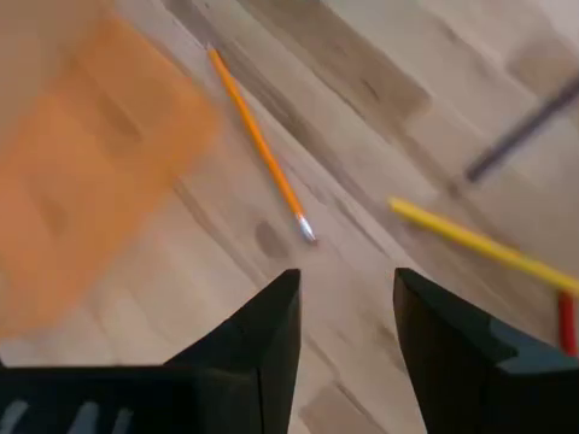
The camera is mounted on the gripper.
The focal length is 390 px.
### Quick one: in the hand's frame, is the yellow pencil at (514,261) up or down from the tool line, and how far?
down: 5.5 centimeters

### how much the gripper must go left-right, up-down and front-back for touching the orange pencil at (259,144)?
left: 5.3 centimeters, up: 0.4 centimeters and forward: 19.9 centimeters

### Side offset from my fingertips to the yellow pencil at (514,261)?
right: 11.3 centimeters

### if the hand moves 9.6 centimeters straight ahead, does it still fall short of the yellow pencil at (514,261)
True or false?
true

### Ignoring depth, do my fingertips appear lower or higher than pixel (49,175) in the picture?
lower

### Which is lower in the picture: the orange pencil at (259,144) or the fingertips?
the fingertips

